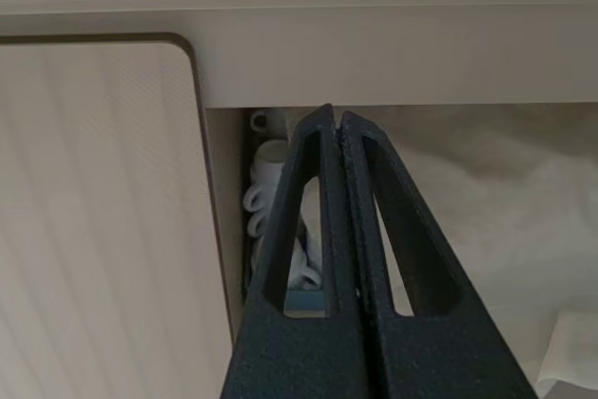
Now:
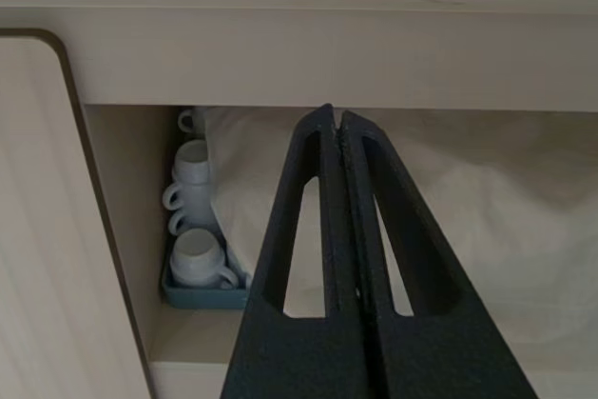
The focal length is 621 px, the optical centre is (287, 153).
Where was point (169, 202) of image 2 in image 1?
[250, 203]
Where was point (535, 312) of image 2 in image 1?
out of view
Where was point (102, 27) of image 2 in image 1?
[235, 27]
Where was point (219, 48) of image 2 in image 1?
[354, 46]
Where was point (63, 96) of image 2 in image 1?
[190, 100]
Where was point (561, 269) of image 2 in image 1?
out of view
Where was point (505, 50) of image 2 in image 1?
out of view
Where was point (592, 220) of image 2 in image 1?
out of view
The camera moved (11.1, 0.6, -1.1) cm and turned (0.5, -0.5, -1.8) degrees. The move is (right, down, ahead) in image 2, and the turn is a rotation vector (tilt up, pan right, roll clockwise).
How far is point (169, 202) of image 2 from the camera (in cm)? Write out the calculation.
Same point in image 1: (250, 203)
Lens distortion: small
Corrected for the turn = (250, 203) rotated by (-0.5, 0.5, 1.8) degrees = (254, 207)
Parallax in x = 254 - 169 = 85 px
Pixels from centre = 254 - 287 = -33 px
Depth = (focal length × move right - pixels from centre × move ahead) / parallax = (621 × 11.1 - (-33) × (-1.1)) / 85 = (6893.1 - 36.3) / 85 = 6856.8 / 85 = 80.7 cm
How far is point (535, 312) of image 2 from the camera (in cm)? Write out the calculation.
Same point in image 1: out of view, so can't triangulate
Depth ≈ 75.8 cm
